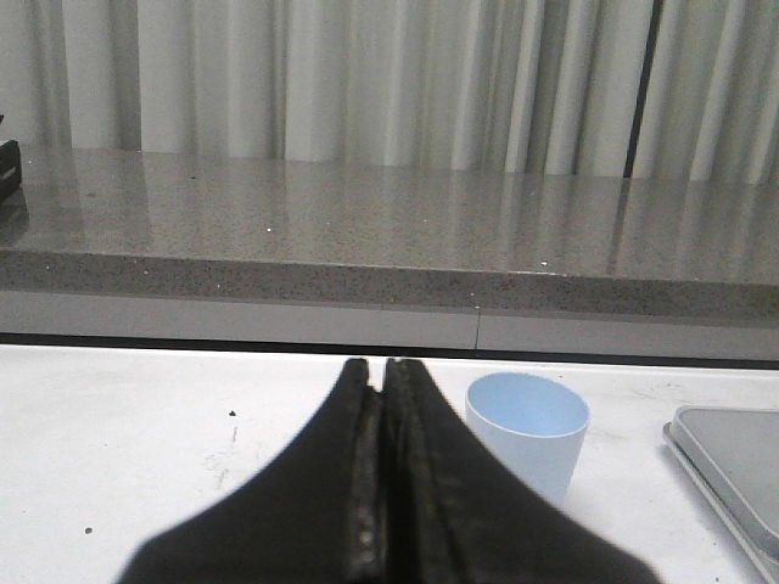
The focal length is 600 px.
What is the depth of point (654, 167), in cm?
107.2
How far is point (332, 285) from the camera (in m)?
0.580
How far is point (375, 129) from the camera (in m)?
1.035
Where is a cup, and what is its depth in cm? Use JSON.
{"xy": [528, 419], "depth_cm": 41.3}
